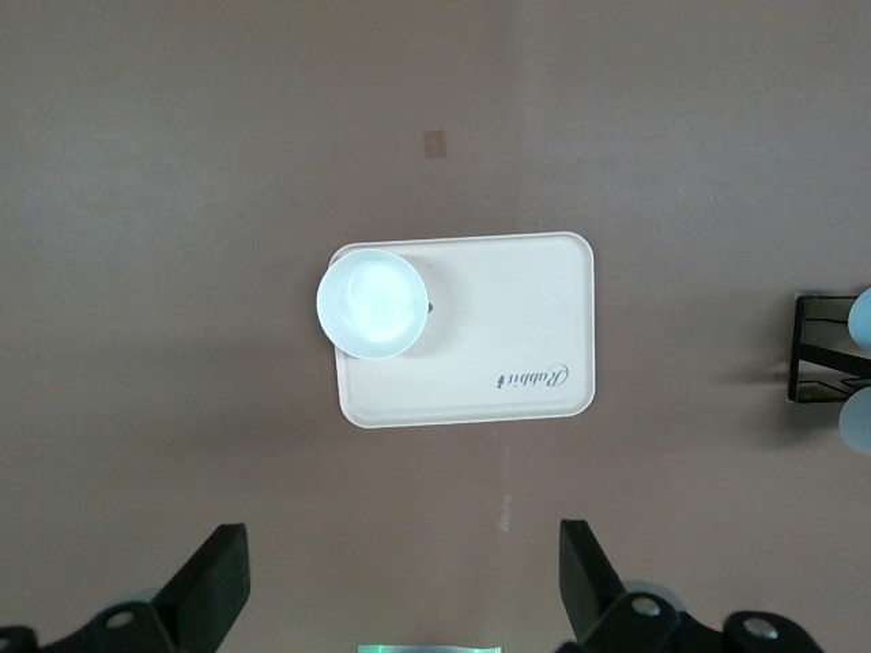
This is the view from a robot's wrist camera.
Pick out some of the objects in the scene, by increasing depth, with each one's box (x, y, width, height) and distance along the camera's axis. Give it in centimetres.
1. black metal rack: [788, 295, 83, 108]; 57.5 cm
2. light blue bowl: [317, 249, 112, 110]; 60.2 cm
3. white rectangular tray: [331, 233, 264, 194]; 62.6 cm

